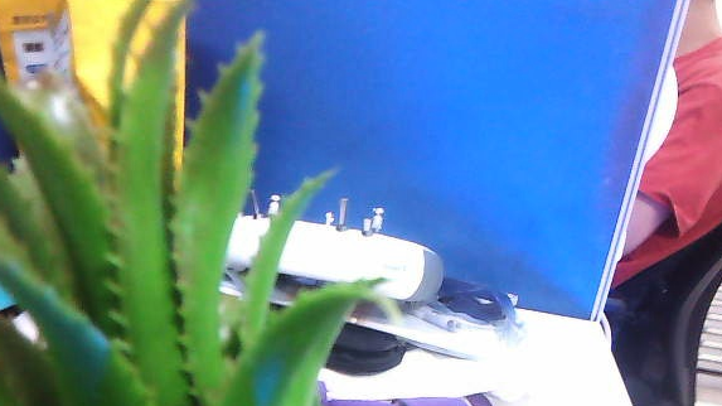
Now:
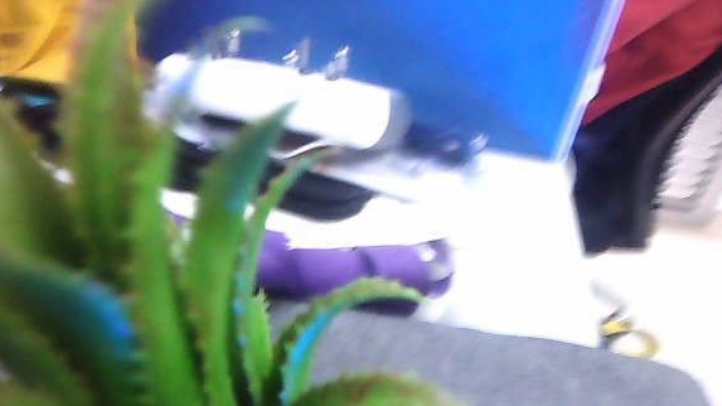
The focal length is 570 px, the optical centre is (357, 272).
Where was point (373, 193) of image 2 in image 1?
[411, 345]
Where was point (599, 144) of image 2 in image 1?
[628, 306]
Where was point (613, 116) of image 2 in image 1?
[641, 279]
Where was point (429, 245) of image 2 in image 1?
[475, 398]
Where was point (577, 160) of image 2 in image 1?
[610, 321]
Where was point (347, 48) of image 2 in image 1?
[381, 208]
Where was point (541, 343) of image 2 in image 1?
out of view
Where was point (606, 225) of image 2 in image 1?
[649, 390]
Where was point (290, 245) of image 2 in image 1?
[329, 396]
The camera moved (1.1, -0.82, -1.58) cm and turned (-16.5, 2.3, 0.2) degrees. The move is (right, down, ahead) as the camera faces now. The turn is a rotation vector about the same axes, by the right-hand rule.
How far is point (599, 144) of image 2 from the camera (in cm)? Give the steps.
Match in image 1: (628, 306)
Lens distortion: small
Corrected for the turn = (628, 306) rotated by (16.5, -2.3, -0.2) degrees = (606, 139)
Disparity in x = 606 − 599 = 7 px, too small to triangulate
Depth ≈ 107.8 cm
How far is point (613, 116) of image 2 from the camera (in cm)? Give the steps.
Match in image 1: (641, 279)
Lens distortion: small
Corrected for the turn = (641, 279) rotated by (16.5, -2.3, -0.2) degrees = (623, 111)
Disparity in x = 623 − 613 = 10 px
Pixels from centre = 623 − 357 = 266 px
Depth = (focal length × move right − pixels from centre × move ahead) ÷ disparity = (570 × 1.1 − 266 × (-1.58)) ÷ 10 = (627 − (-420.28)) ÷ 10 = 1047.28 ÷ 10 = 104.7 cm
